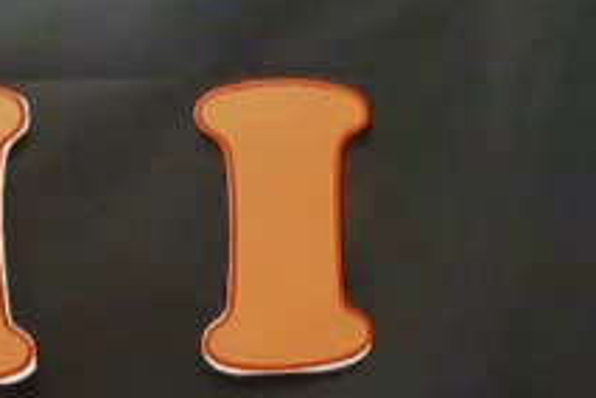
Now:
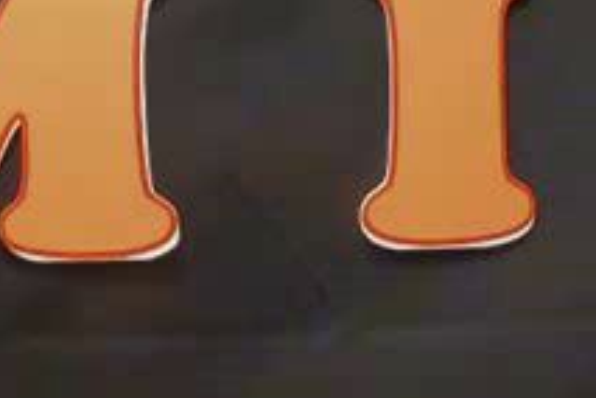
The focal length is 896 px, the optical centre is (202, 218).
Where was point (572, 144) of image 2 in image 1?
[409, 271]
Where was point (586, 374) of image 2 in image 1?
out of view
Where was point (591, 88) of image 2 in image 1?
[423, 217]
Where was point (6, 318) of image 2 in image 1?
out of view
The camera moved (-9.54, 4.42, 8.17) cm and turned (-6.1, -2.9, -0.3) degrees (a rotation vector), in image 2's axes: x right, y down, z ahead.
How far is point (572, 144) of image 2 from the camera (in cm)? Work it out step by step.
Same point in image 1: (409, 271)
Lens distortion: too large to triangulate
Depth ~ 74.8 cm
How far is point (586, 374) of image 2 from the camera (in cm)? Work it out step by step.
Same point in image 1: out of view, so can't triangulate
Depth ~ 75.3 cm
